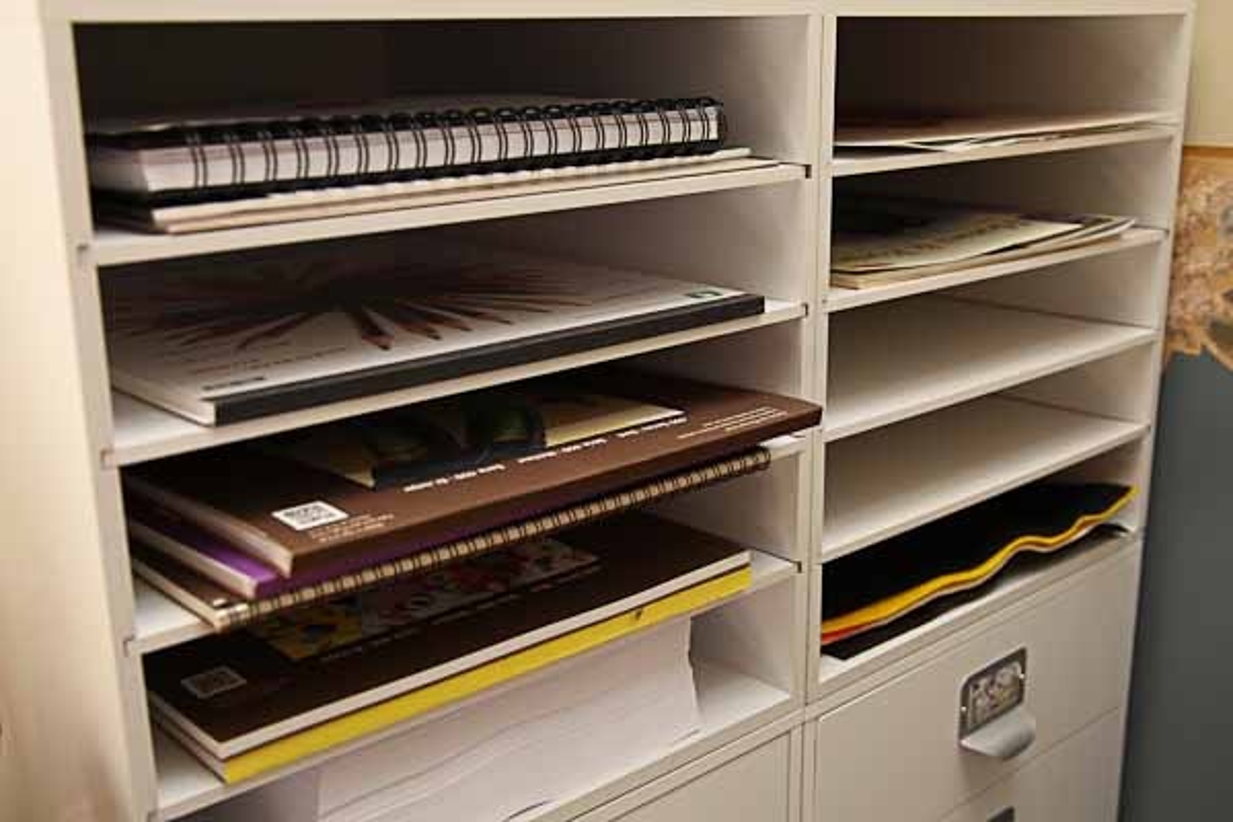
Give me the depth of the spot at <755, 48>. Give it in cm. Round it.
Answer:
Roughly 122 centimeters
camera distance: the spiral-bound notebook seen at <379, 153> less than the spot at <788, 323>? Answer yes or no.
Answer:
Yes
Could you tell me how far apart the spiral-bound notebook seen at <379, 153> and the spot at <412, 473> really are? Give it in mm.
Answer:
Roughly 164 millimeters
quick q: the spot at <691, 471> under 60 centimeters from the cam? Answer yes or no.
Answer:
No
